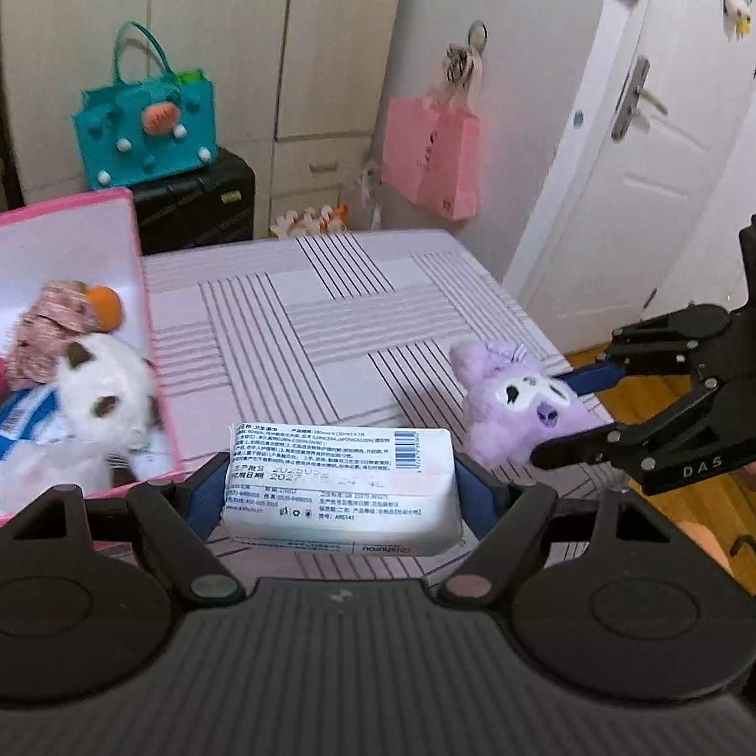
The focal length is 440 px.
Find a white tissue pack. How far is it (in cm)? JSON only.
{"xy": [377, 492], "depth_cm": 12.8}
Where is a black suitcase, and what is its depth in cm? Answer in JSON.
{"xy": [199, 208], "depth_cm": 87.5}
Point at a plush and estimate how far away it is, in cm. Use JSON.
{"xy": [108, 402], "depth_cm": 23.3}
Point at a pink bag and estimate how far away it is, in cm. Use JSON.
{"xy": [431, 135], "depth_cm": 93.7}
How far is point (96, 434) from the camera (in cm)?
23.5
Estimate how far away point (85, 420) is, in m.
0.230
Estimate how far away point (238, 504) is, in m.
0.125
